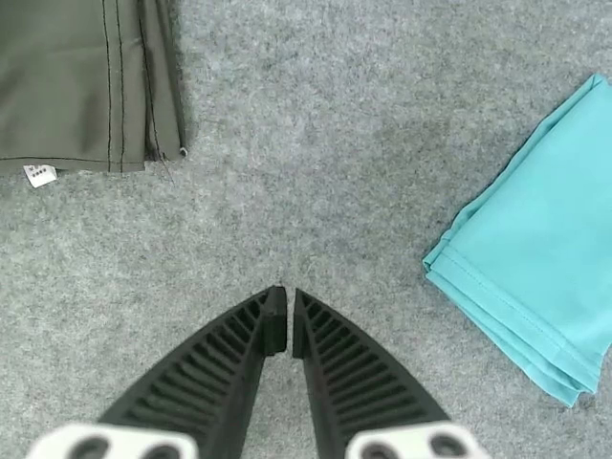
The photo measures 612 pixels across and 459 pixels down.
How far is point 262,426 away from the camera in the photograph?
0.902ft

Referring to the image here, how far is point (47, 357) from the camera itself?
258mm

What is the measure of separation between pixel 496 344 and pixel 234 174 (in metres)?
0.20

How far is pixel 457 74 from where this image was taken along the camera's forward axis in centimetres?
28.2

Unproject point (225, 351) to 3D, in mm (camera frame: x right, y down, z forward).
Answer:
(-22, 29, 105)

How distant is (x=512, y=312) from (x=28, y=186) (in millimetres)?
301

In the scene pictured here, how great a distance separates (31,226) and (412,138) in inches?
9.37

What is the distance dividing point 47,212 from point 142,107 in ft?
0.27

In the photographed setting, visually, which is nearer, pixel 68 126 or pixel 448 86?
pixel 68 126

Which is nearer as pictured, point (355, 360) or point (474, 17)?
point (355, 360)

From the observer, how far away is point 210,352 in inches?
3.98

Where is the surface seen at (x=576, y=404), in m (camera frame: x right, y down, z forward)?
(0.186, 0.124, 0.308)

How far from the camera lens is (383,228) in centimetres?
28.1

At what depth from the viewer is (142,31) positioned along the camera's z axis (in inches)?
10.06

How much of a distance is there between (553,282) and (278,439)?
0.20 meters

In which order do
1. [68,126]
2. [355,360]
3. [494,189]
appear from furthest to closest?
1. [494,189]
2. [68,126]
3. [355,360]

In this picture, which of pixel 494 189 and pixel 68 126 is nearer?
pixel 68 126

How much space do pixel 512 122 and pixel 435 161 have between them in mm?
59

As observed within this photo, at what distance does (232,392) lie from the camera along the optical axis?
0.09 meters

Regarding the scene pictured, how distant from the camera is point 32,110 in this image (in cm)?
25.0

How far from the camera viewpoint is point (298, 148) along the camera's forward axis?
10.66 inches

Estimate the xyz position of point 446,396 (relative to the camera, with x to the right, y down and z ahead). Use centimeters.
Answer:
(8.8, 11.3, 29.4)

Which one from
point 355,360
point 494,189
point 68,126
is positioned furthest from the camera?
point 494,189
